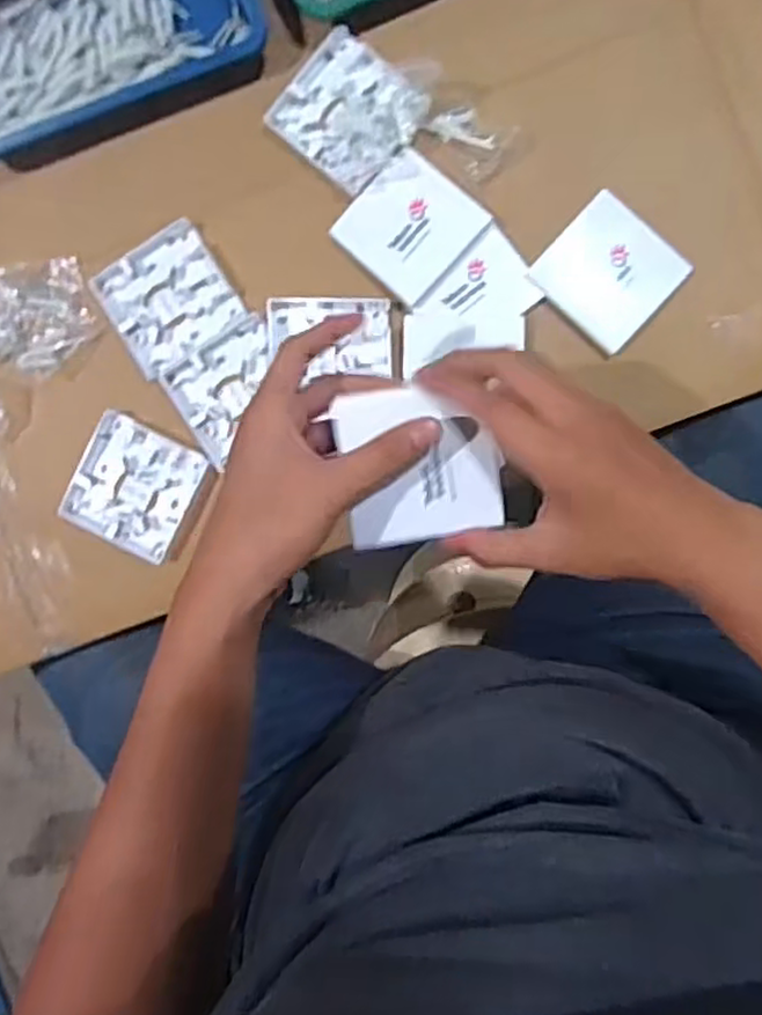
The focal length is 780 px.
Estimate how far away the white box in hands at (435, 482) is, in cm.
43.0
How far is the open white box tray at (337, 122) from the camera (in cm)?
55.4
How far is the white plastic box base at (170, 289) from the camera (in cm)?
57.3
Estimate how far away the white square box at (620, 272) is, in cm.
55.7
